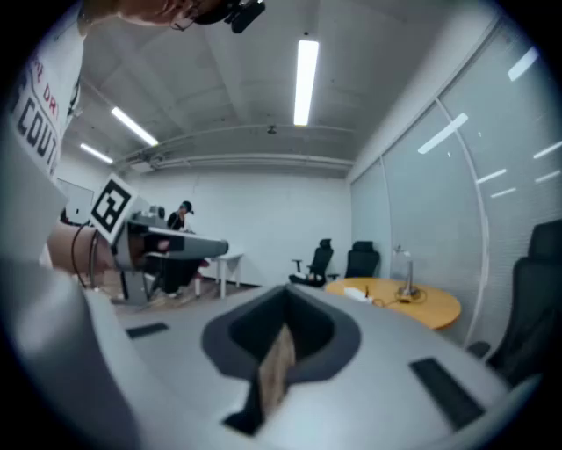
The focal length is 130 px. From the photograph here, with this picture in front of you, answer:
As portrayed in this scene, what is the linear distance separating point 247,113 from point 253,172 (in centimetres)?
135.0

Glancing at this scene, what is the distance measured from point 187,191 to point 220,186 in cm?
104.9

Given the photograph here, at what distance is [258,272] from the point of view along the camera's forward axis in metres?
2.701

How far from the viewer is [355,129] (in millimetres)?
2246

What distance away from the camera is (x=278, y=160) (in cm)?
255.8

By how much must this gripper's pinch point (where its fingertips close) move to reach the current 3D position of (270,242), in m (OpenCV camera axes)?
(-0.287, 0.411, 2.678)

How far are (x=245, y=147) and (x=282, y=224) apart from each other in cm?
215.8

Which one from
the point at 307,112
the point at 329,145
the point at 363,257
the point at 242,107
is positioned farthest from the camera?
the point at 329,145

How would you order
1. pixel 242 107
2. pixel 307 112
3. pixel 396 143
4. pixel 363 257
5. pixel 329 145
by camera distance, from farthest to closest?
1. pixel 329 145
2. pixel 242 107
3. pixel 363 257
4. pixel 307 112
5. pixel 396 143

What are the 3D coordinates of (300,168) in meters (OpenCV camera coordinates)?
(0.386, -1.249, 3.016)

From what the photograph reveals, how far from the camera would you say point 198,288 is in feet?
6.214

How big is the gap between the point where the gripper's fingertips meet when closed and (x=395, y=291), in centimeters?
121.0

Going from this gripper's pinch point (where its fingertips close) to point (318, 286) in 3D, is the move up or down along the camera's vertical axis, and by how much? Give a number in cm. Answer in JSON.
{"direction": "down", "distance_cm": 104.1}

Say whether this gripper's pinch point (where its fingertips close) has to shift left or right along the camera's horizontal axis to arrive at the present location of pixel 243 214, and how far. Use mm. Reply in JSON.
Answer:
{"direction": "left", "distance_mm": 918}

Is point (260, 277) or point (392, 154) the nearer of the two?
point (392, 154)

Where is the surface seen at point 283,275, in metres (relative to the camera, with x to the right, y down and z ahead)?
(-0.030, 1.171, 2.675)

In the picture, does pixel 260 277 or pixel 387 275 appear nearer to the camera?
pixel 387 275

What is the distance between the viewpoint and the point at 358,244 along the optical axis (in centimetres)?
190.4

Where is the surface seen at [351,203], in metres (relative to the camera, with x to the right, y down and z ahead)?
(1.423, -0.361, 2.609)

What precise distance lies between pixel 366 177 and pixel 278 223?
1930 mm

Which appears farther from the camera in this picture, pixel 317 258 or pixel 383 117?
pixel 317 258

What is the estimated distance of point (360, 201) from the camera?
7.386 feet

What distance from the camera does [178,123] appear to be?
7.251 feet

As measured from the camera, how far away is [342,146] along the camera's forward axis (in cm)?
291.3

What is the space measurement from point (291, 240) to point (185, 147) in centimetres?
407.8

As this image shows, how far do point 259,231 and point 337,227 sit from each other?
5.571ft

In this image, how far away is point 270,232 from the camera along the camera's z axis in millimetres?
2815
